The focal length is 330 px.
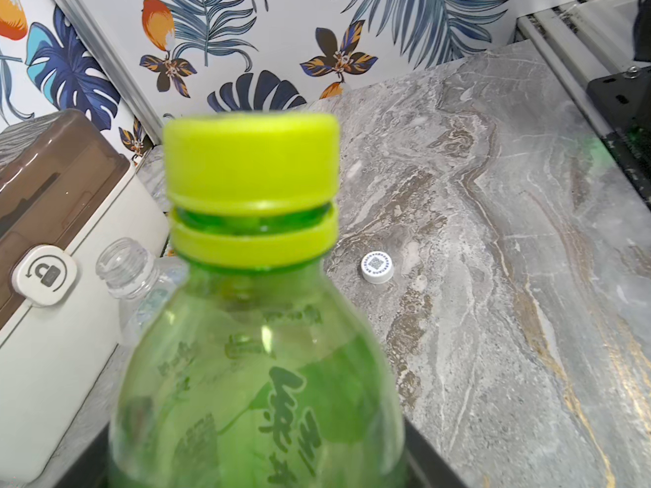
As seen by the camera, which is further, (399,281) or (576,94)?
(576,94)

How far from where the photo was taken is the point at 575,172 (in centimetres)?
37.6

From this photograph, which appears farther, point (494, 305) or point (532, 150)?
point (532, 150)

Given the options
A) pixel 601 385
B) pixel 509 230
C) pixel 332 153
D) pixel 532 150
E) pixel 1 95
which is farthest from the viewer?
pixel 1 95

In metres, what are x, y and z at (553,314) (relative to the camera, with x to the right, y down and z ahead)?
(0.170, 0.050, 0.300)

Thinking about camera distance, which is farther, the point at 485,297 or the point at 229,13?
the point at 229,13

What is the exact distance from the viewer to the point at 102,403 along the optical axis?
1.097 feet

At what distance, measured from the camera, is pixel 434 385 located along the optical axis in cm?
28.5

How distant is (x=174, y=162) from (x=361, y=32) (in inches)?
25.05

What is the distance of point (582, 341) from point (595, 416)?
0.048 metres

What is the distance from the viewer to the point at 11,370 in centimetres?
26.0

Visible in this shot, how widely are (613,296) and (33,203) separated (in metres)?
0.501

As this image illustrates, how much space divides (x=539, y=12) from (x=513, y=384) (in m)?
0.550

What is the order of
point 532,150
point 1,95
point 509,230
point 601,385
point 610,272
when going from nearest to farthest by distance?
point 601,385 → point 610,272 → point 509,230 → point 532,150 → point 1,95

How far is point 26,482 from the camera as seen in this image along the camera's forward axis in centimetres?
29.4

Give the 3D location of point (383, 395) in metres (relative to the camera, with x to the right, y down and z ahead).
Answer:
(0.011, 0.028, 0.071)

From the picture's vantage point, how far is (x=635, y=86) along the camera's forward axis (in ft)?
1.342

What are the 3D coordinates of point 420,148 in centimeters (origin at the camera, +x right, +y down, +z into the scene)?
(11.6, -11.6, 45.4)

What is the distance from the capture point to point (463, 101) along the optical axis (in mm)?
488

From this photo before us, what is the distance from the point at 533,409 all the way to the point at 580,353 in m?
0.053

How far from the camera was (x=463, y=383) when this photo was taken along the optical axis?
0.282 m

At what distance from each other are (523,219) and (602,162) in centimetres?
9.6

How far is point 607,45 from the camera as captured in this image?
0.475 m
